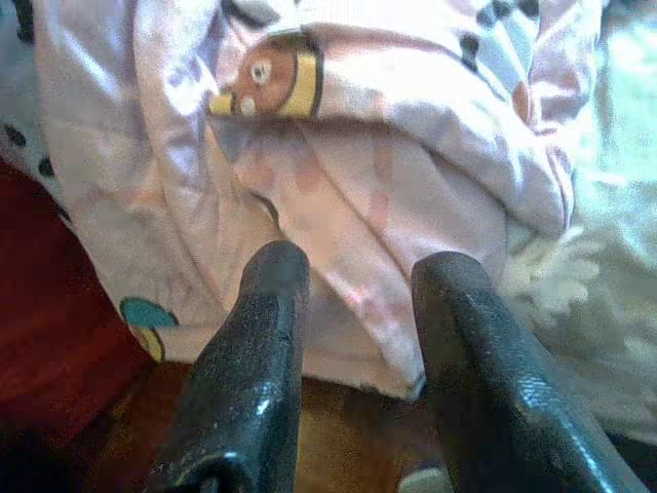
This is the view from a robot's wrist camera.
**How far away from the viewer does the surface at (474,371) sit (cm)? Answer in a sentence.**
The camera sees the surface at (474,371) at a depth of 6.3 cm.

**From the camera's point of view, how much farther is the surface at (26,275) than the surface at (605,48) (cm)? Answer in a sentence.**
From the viewpoint, the surface at (26,275) is farther than the surface at (605,48) by approximately 15.4 cm.

**Which is the more faraway one, the surface at (47,376) or the surface at (334,330)? Answer in a sentence.**
Between the surface at (47,376) and the surface at (334,330), the one lying at greater depth is the surface at (47,376).

**please estimate depth for the surface at (158,101)
Measure in cm. Answer in a sentence.**
Measured from the camera, the surface at (158,101) is 25.1 cm away.

**Camera distance of the surface at (305,268) (cm)? Answer in a sentence.**
The surface at (305,268) lies at roughly 10.0 cm from the camera.

